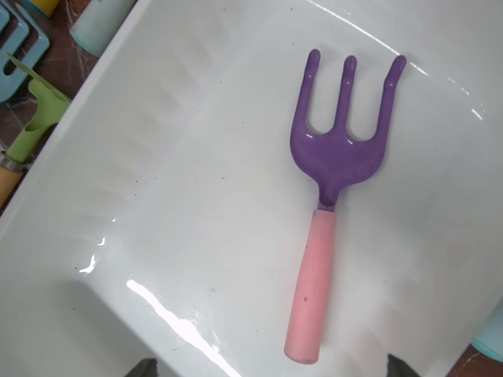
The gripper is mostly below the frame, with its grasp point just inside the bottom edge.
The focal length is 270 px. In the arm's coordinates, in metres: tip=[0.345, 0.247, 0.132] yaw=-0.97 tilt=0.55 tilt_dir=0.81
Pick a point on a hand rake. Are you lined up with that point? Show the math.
Hand rake: pixel (315, 272)
Where the gripper would land: (289, 295)
Gap right in the image ≈ 0.019 m
Gap up in the image ≈ 0.019 m
Image right, in the arm's axes = (cos(yaw), sin(yaw)) = (cos(-0.97), sin(-0.97)) = (0.565, -0.825)
Image up, in the arm's axes = (-sin(yaw), cos(yaw)) = (0.825, 0.565)
Move = gap right * image right + gap up * image up = 0.019 * (0.565, -0.825) + 0.019 * (0.825, 0.565) = (0.026, -0.005) m
New position = tip + move = (0.345, 0.247) + (0.026, -0.005) = (0.371, 0.242) m
Length of the move = sqrt(0.026^2 + (-0.005)^2) = 0.026 m
Lined up (within 0.02 m)? 0.026 >= 0.02, so no
